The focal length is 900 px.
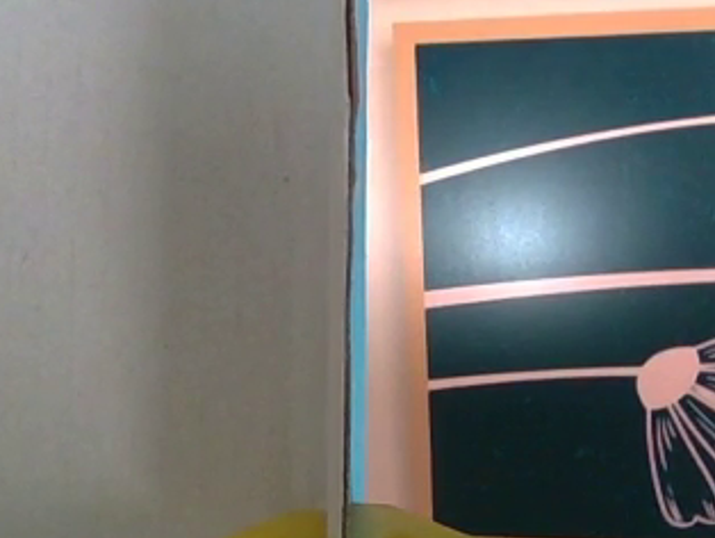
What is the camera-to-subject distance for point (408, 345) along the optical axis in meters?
0.527

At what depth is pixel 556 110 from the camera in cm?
46.4

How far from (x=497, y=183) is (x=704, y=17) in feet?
0.425

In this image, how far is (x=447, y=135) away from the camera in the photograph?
1.562 feet

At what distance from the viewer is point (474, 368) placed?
1.734 ft

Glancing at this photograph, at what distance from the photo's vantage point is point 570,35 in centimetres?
44.9

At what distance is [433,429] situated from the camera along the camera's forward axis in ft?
1.799

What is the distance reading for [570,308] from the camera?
507mm

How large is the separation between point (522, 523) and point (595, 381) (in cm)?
10.8

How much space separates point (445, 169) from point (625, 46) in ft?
0.359

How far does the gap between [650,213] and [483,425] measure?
0.519 ft

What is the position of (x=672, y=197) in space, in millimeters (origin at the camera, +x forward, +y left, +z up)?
(476, -164, 38)

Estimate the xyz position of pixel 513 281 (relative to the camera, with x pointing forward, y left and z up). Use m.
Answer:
(0.504, -0.086, -0.007)

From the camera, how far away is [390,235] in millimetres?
502

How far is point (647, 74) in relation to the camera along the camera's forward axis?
1.484ft

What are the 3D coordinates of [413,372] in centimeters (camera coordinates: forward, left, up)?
(53.4, -3.2, -6.0)
